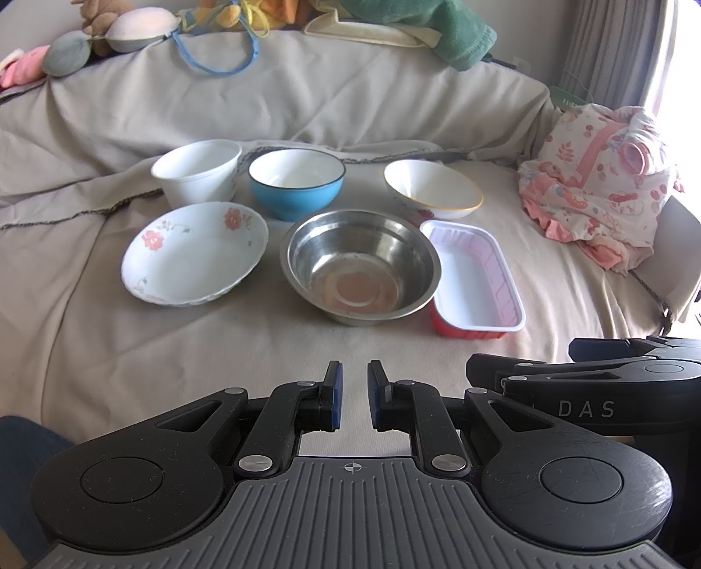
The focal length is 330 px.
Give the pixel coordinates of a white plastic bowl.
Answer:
(196, 170)

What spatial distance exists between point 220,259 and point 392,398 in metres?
0.34

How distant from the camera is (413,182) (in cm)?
50.7

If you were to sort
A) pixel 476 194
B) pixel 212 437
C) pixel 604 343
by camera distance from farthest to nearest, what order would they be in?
pixel 476 194 > pixel 604 343 > pixel 212 437

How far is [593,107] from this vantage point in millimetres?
566

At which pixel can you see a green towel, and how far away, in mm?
(440, 26), 496 mm

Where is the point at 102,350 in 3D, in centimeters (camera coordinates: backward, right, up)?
(-28.8, -28.0, -6.9)

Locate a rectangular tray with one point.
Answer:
[475,275]

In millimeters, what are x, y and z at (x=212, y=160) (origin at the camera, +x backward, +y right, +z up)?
(-498, -236, 221)

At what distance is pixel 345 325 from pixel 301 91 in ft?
1.65

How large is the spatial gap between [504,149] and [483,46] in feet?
1.00

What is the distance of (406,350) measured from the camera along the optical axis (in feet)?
1.10

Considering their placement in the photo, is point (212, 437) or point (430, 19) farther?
point (430, 19)

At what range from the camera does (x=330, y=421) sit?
9.4 cm

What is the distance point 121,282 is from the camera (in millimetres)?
362

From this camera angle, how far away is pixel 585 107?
579mm

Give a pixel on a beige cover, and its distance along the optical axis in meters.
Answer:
[87,328], 0.306 meters

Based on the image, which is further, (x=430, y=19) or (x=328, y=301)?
(x=430, y=19)

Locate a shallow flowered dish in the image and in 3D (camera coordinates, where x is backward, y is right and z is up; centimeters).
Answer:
(195, 254), at (-39.2, -20.1, 4.6)

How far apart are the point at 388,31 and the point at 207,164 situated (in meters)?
0.45

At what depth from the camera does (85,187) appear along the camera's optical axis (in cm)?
50.3

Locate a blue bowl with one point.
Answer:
[296,184]

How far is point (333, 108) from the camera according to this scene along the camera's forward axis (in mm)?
622
